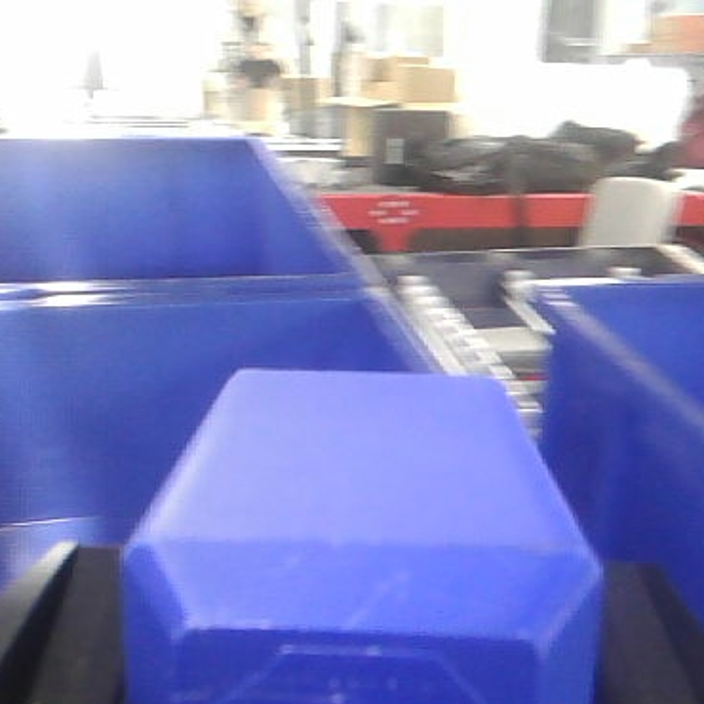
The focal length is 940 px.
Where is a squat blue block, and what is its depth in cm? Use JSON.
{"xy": [370, 476], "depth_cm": 9.9}
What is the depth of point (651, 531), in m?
0.543
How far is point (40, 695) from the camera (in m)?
0.090
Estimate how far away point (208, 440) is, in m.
0.109
